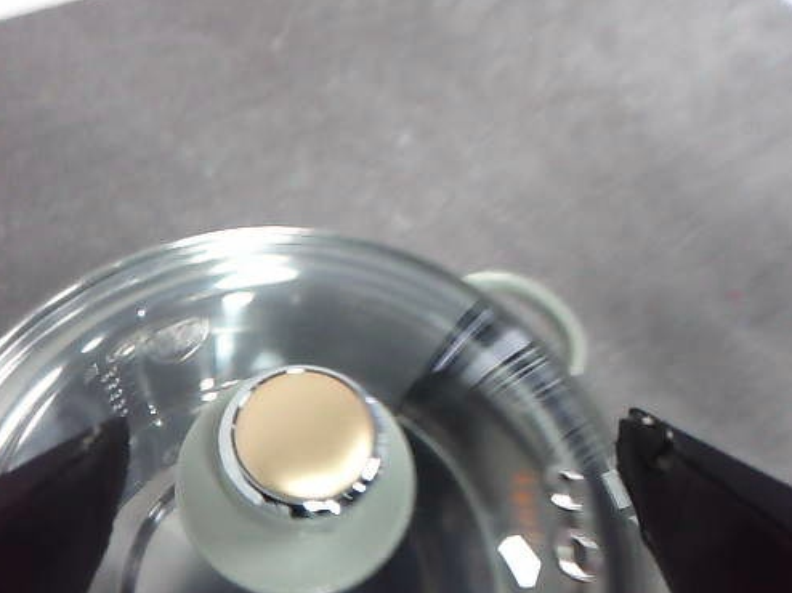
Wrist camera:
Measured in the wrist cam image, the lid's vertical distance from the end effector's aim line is 5 centimeters down.
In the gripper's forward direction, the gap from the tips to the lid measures 6 centimeters.
